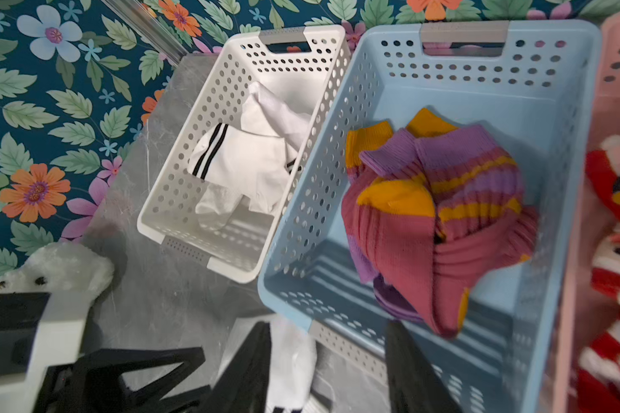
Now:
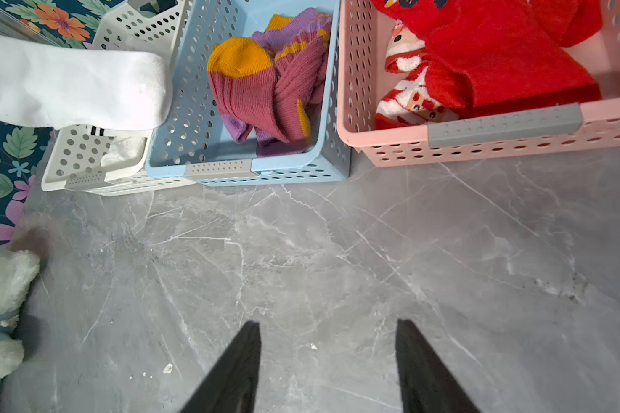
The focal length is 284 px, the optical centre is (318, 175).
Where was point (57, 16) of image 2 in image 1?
[177, 11]
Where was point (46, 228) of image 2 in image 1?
[124, 232]
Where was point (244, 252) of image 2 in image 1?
[336, 400]
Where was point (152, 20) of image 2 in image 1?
[276, 57]
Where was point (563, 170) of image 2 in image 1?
out of view
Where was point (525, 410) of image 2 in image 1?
out of view
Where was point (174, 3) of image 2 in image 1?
[307, 50]
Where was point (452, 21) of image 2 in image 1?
out of view
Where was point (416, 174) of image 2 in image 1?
out of view
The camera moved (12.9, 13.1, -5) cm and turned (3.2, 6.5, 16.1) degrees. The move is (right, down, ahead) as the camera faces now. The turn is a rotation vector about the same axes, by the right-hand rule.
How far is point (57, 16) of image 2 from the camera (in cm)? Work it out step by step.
Same point in image 1: (177, 11)
Lens distortion: small, but non-square pixels can throw off triangulation
Depth ~ 57.9 cm
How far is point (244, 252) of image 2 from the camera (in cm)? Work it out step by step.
Same point in image 1: (336, 400)
Lens distortion: small, but non-square pixels can throw off triangulation
Depth ~ 31.7 cm
